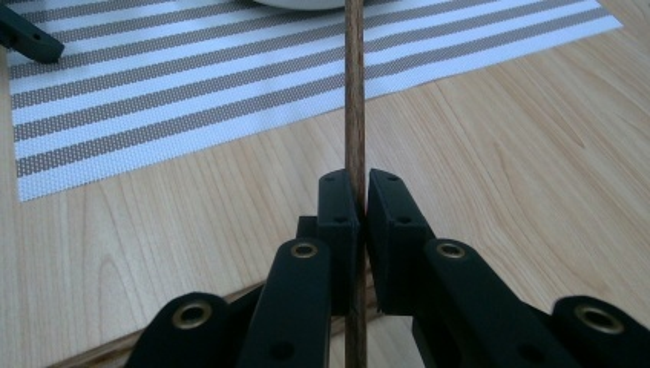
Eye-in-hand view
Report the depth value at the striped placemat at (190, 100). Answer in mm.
198 millimeters

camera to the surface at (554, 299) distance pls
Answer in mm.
168 millimeters

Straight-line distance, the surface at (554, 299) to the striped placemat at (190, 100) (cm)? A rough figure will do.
23 centimeters

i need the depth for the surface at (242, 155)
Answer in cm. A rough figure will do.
19 centimeters

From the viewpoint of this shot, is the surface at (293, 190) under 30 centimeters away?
yes

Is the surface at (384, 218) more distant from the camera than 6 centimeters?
yes

